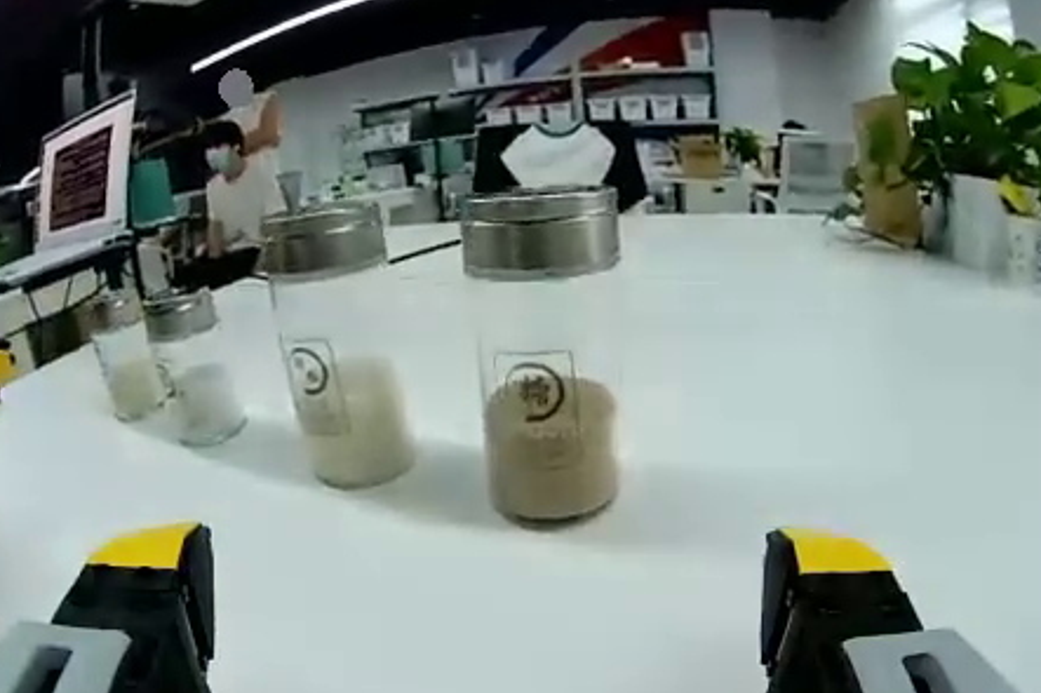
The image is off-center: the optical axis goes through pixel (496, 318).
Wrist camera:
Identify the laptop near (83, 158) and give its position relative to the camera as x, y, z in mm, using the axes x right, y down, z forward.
-710, -270, 623
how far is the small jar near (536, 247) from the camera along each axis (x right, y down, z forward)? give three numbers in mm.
14, -19, 143
